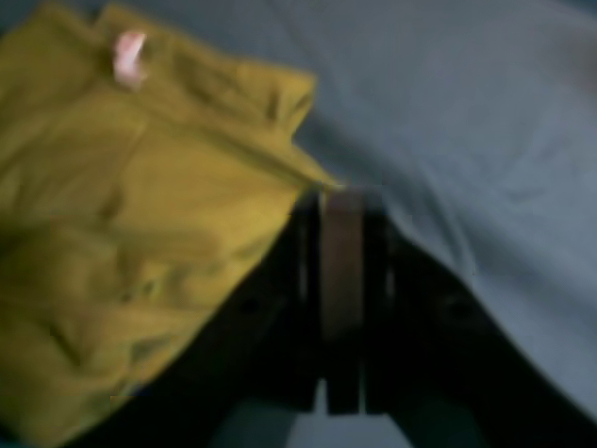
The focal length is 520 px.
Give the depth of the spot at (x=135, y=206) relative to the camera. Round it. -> Close to 27 cm.
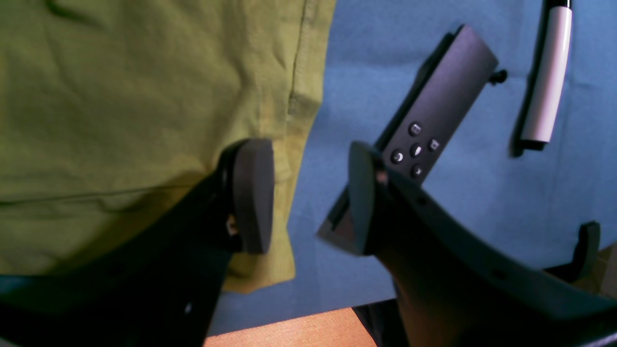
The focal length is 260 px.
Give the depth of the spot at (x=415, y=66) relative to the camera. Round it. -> Close to 17 cm.
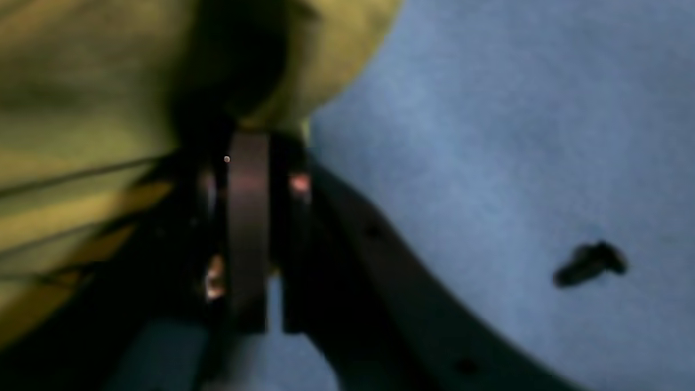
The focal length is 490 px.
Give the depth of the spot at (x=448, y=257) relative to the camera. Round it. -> Close to 12 cm.
